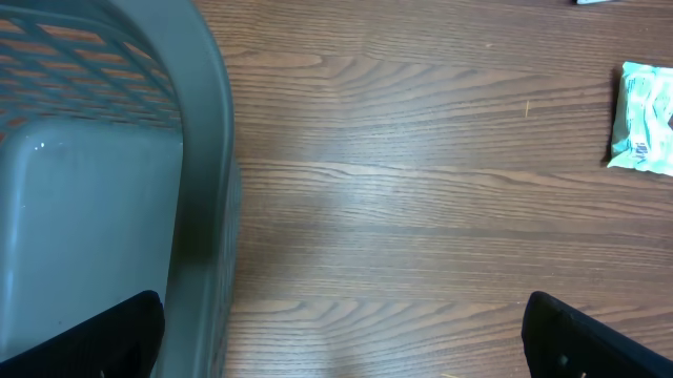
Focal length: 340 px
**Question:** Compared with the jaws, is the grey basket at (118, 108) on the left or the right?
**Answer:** left

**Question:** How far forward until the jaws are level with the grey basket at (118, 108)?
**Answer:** 221 mm

